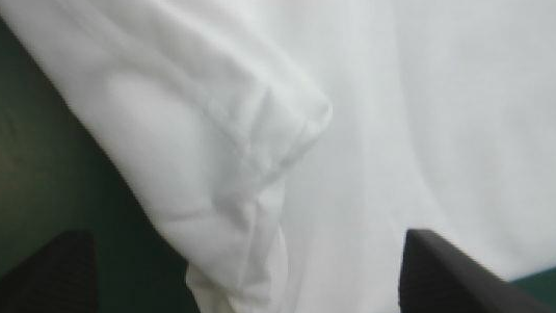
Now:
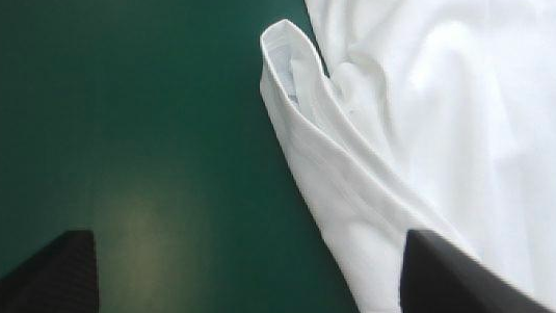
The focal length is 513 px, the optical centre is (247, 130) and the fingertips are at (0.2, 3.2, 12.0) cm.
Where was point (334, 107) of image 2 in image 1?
out of view
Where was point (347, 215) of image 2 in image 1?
[97, 61]
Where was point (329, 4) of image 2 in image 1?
out of view
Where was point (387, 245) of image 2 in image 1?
[175, 105]
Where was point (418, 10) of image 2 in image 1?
out of view
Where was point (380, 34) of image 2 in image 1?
out of view
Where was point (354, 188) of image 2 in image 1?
[95, 3]
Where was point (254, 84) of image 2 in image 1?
out of view
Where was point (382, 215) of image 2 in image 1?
[160, 51]
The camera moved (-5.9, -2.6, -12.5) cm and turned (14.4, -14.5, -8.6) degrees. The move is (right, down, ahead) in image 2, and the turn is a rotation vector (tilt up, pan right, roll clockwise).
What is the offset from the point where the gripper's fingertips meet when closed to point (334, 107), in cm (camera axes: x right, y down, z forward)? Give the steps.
Same point in image 1: out of view, so can't triangulate
Depth ≈ 28.0 cm
Right of the camera = (x - centre x) × depth / focal length = (334 - 247) × 28.0 / 513 = 4.7 cm
Down from the camera = (y - centre y) × depth / focal length = (107 - 130) × 28.0 / 513 = -1.3 cm
From the fingertips = (right, down, depth) - fingertips = (4.7, -1.3, 28.0) - (0.2, 3.2, 12.0) = (4.5, -4.5, 16.0) cm
Between the fingers? no
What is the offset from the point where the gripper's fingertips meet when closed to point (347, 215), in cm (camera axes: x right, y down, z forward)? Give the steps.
Same point in image 1: (97, 61)
Lens distortion: small
Corrected for the turn = (97, 61) rotated by (-14.4, 14.5, 8.6) degrees = (233, 180)
Parallax in x = 233 - 347 = -114 px
Pixels from centre = 233 - 247 = -14 px
Depth = (focal length × move right - pixels from centre × move ahead) / parallax = (513 × (-5.9) - (-14) × (-12.5)) / (-114) = (-3026.7 - 175) / (-114) = -3201.7 / (-114) = 28.1 cm
Right of the camera = (x - centre x) × depth / focal length = (347 - 247) × 28.1 / 513 = 5.5 cm
Down from the camera = (y - centre y) × depth / focal length = (215 - 130) × 28.1 / 513 = 4.7 cm
From the fingertips = (right, down, depth) - fingertips = (5.5, 4.7, 28.1) - (0.2, 3.2, 12.0) = (5.3, 1.5, 16.1) cm
Between the fingers? no
